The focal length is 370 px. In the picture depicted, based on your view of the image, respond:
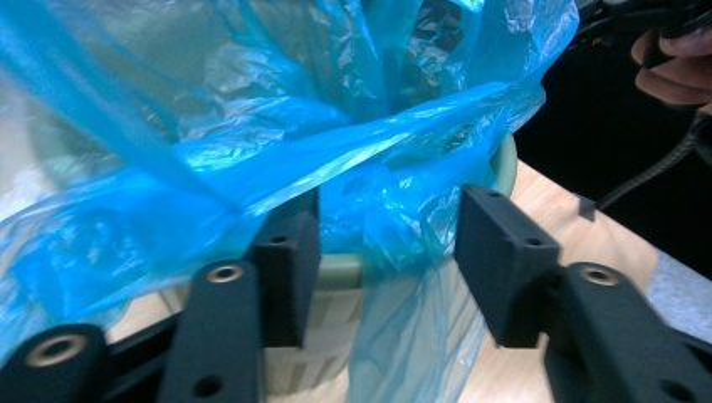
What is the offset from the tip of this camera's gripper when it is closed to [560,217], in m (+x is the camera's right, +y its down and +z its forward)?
(0.250, 0.012, 0.348)

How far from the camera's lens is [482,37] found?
0.182m

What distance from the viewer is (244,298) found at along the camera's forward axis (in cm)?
6.5

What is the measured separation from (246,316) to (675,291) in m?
1.645

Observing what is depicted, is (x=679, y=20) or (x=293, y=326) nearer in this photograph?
(x=293, y=326)

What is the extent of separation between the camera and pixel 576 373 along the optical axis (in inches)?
2.52

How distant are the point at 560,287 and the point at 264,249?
5.8cm

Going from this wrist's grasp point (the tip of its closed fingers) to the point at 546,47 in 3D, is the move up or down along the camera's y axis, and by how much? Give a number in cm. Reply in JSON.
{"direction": "up", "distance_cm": 7.4}

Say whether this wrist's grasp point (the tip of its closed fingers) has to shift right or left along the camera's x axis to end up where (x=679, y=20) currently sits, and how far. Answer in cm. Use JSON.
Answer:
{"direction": "right", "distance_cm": 12.2}

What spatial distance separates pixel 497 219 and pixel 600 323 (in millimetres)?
30

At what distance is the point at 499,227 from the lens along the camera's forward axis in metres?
0.079

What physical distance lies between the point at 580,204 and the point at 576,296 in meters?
0.502

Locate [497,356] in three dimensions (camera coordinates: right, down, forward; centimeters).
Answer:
(12.3, 13.4, 31.4)

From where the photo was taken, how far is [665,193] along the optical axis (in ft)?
3.195

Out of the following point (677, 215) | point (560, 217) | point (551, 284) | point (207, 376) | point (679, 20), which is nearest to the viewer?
point (207, 376)

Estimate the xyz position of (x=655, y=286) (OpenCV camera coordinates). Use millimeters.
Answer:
(1024, 288, 1236)

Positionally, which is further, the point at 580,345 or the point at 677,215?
the point at 677,215

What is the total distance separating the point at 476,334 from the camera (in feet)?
1.031

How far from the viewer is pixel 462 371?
291 mm

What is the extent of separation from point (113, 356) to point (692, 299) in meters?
1.685

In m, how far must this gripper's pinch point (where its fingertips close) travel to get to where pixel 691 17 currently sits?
0.155

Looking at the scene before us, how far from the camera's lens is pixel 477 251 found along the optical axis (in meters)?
0.091

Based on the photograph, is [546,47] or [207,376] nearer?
[207,376]

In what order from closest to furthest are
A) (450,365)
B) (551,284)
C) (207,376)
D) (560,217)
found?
(207,376) → (551,284) → (450,365) → (560,217)

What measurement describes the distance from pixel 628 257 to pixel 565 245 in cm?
8.3

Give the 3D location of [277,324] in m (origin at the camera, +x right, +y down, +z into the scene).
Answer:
(-0.017, 0.027, 0.080)

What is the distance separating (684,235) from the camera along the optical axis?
103.1cm
